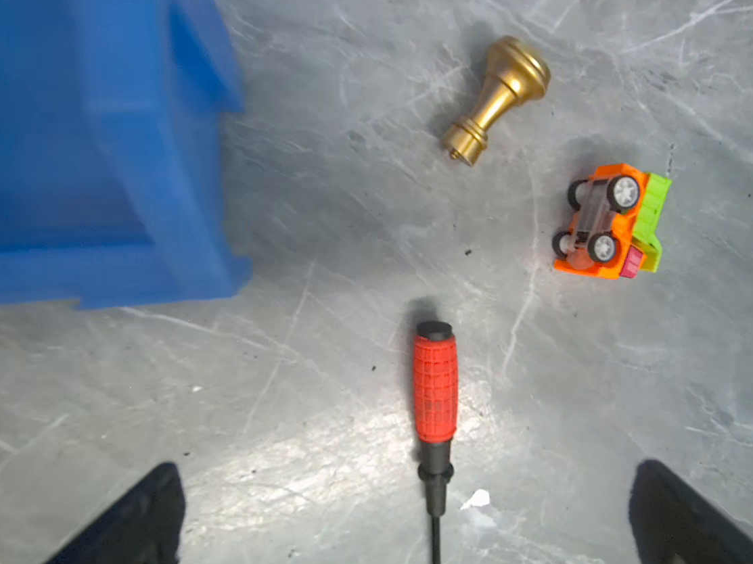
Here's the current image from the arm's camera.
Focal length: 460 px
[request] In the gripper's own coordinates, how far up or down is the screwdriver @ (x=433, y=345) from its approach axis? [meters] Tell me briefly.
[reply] It's 0.033 meters down in the gripper's frame.
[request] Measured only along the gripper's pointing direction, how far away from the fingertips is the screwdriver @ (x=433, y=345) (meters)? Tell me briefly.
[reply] 0.082 meters along the approach axis.
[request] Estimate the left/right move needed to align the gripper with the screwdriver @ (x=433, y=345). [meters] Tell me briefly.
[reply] About 0.010 meters right.
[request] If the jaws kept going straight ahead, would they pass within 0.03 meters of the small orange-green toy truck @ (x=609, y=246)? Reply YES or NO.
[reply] NO
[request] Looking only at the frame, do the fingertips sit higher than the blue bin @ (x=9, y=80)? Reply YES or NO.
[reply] NO.
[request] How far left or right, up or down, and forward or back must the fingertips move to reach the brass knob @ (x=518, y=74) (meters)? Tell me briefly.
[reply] Go 0.044 meters right, 0.058 meters up and 0.126 meters forward.
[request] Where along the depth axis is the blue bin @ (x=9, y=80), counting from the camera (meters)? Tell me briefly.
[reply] The blue bin @ (x=9, y=80) sits about 0.165 meters away.
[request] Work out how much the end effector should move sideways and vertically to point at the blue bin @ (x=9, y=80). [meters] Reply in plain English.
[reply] Needs 0.144 meters left and 0.059 meters up to point at the blue bin @ (x=9, y=80).
